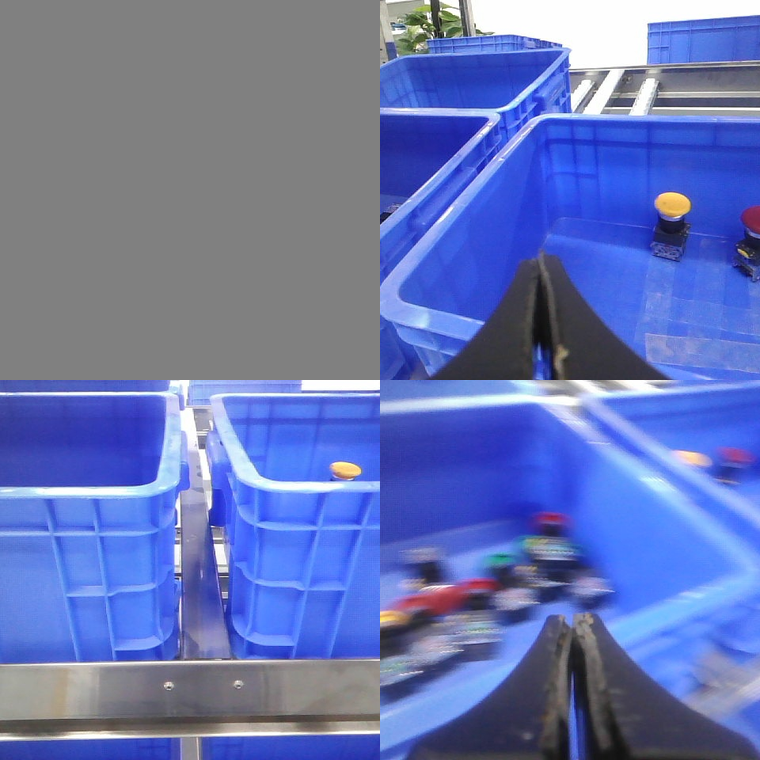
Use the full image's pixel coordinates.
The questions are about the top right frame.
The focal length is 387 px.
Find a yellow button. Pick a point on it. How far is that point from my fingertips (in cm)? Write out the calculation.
Where the fingertips would meet: pixel (539, 287), depth ≈ 11.7 cm
Yellow button: pixel (672, 206), depth ≈ 41.4 cm
Forward = object depth - fingertip depth = 41.4 - 11.7 = 29.7 cm
Right of the fingertips ≈ 14.3 cm
Down from the fingertips ≈ -0.6 cm
Total distance = √(forward² + right² + down²) = √(29.7² + 14.3² + (-0.6)²) = 33.0 cm
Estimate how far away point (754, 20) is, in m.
0.962
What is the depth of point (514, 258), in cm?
42.9
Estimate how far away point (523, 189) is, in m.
0.439
